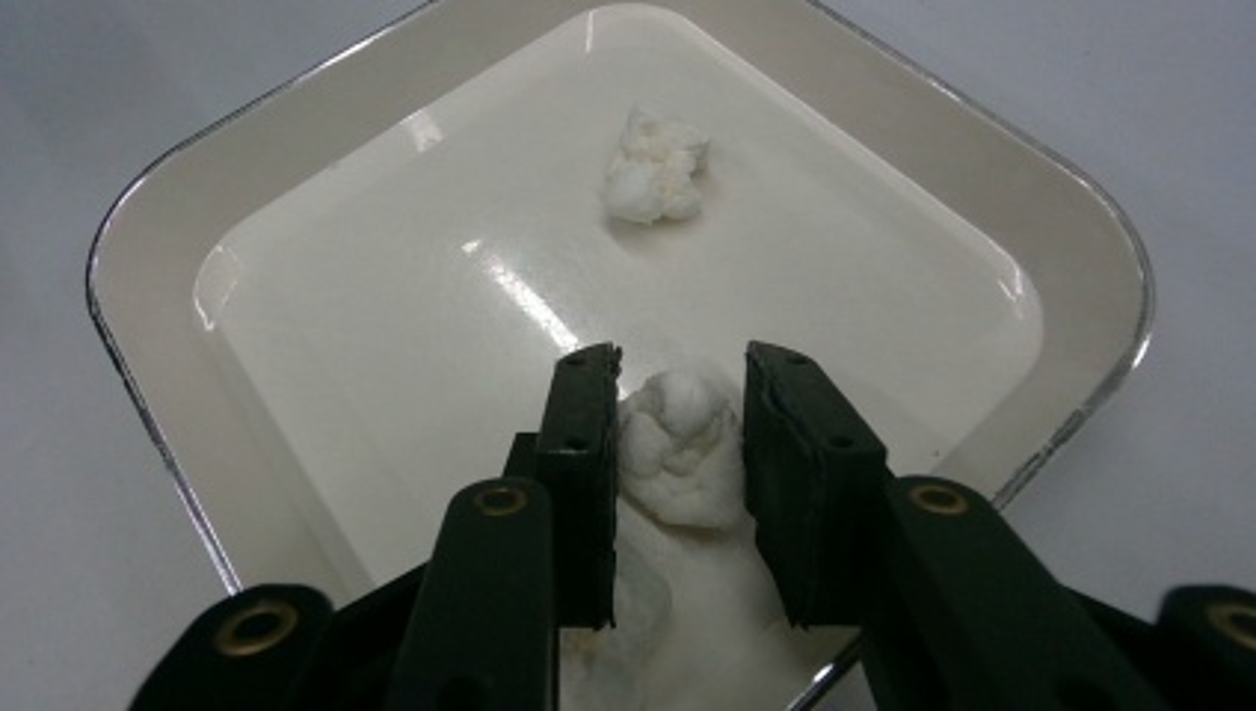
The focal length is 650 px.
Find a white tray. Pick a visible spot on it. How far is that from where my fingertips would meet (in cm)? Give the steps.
Where the fingertips would meet: pixel (677, 404), depth ≈ 11.2 cm
White tray: pixel (359, 259), depth ≈ 13.6 cm
Ahead = object depth - fingertip depth = 13.6 - 11.2 = 2.4 cm
Right of the fingertips ≈ -6.5 cm
Down from the fingertips ≈ -2.9 cm
Total distance = √(ahead² + right² + down²) = √(2.4² + (-6.5)² + (-2.9)²) = 7.5 cm
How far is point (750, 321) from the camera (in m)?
0.123
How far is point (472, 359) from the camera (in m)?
0.123
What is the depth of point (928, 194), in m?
0.132
